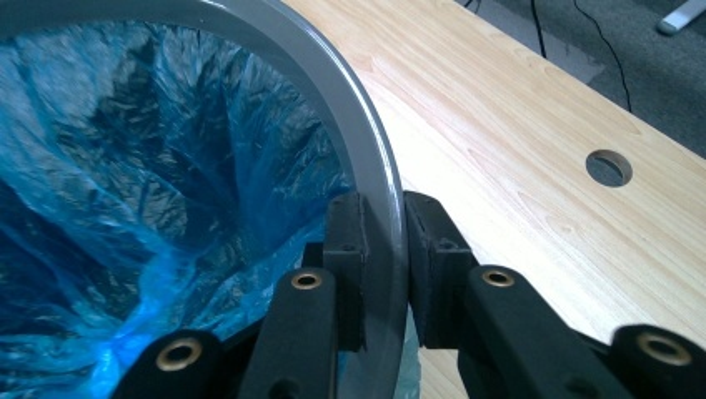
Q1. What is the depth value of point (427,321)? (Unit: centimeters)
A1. 8

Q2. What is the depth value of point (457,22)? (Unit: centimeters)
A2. 52

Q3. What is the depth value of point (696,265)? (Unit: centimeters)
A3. 36

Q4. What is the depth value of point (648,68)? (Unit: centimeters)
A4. 128

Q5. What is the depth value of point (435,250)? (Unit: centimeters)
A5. 8

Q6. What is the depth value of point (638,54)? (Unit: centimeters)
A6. 131

